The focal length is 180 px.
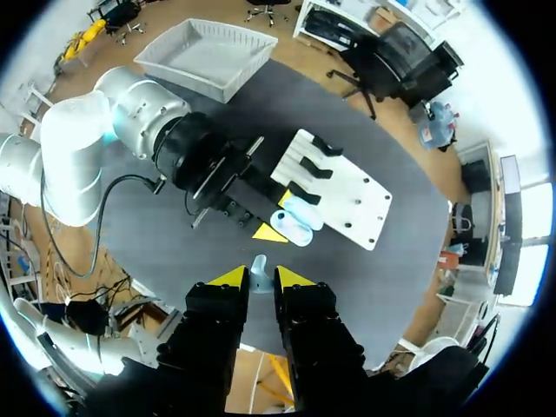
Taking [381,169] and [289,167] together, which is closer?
[289,167]

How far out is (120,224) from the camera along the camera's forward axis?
1.048 ft

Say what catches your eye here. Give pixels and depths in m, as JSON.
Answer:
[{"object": "open earbud case", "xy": [297, 221], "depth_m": 0.192}]

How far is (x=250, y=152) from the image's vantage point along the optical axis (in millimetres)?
206

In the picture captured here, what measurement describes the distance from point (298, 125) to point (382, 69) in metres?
1.36

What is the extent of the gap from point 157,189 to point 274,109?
0.33m

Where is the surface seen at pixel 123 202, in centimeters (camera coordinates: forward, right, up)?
(32.6, -32.8, -0.1)

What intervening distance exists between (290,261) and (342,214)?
0.15 metres

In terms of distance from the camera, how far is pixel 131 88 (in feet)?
0.50

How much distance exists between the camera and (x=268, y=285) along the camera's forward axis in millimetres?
95

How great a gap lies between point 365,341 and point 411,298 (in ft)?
0.68

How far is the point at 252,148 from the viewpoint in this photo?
20.6 cm

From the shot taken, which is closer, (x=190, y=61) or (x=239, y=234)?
(x=239, y=234)

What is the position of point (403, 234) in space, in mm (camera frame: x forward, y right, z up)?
(408, 381, -92)

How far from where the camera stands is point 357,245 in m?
0.39

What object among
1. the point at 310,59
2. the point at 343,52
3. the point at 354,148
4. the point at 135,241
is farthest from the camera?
the point at 310,59

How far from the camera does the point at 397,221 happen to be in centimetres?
40.9

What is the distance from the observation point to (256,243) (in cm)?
35.9
